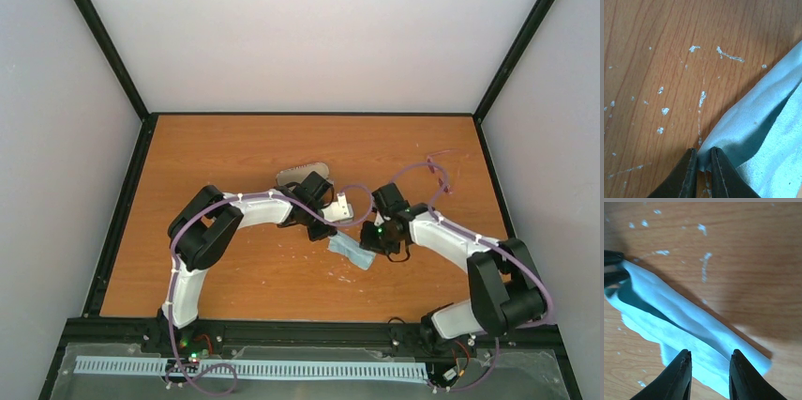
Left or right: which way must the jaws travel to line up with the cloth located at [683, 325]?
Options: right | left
left

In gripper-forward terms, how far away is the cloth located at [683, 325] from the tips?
0.024m

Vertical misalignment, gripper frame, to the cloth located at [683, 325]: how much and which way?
0.004m up

